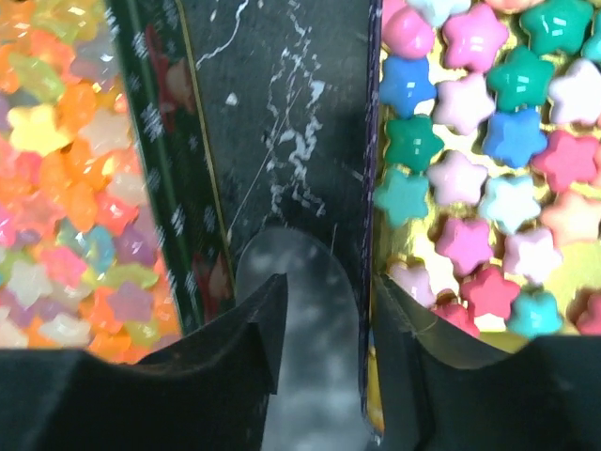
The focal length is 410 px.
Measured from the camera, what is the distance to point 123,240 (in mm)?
188

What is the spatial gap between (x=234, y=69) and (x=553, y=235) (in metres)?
0.149

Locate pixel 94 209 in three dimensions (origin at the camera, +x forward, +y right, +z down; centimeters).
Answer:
(18.7, -9.0, -0.7)

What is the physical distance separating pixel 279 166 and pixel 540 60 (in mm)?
111

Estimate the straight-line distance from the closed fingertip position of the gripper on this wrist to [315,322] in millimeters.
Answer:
56

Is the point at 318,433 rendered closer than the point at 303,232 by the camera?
No

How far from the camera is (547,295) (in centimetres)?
16.4

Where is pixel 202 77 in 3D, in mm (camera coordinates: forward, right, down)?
(178, -42, -63)

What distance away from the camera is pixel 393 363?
3.53 inches

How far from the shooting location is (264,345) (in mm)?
97

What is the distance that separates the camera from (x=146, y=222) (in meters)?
0.185

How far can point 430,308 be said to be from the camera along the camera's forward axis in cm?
17.1

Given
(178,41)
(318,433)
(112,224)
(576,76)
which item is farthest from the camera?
(318,433)

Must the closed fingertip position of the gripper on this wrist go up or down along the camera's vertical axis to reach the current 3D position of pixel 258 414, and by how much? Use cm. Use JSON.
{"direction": "down", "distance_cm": 2.2}

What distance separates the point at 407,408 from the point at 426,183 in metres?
0.103

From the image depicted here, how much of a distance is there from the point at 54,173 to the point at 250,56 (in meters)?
0.098

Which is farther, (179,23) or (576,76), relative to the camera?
(179,23)

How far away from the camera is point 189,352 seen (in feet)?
0.261

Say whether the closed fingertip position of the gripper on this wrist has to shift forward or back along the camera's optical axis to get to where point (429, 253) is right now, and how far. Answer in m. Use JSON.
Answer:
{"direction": "forward", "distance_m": 0.023}

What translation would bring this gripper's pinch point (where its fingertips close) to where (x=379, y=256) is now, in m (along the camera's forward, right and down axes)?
(0.028, 0.024, -0.007)

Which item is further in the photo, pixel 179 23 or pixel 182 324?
pixel 179 23

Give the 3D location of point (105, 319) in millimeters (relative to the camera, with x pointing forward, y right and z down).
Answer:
(197, -90, 44)

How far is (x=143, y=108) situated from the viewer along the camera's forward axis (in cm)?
13.5

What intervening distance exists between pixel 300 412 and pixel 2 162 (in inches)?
7.10

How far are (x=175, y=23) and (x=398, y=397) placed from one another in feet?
0.515

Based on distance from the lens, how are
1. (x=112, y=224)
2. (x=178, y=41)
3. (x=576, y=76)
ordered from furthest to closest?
(x=112, y=224) → (x=178, y=41) → (x=576, y=76)

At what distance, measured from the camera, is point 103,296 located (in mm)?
194
